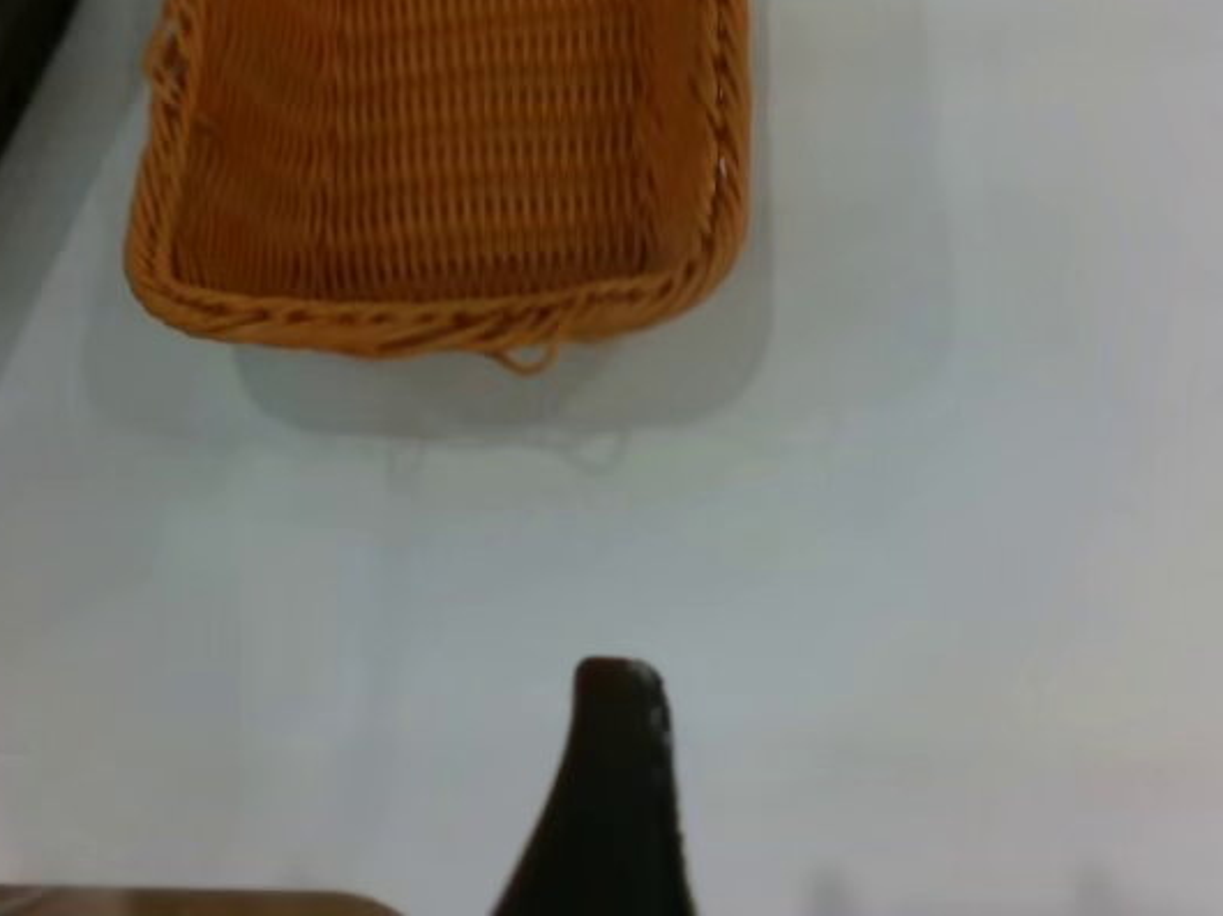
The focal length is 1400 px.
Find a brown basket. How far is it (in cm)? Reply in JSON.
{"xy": [451, 65], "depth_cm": 54.4}
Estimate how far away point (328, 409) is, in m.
0.509
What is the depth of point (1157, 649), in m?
0.426
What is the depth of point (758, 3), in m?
0.531
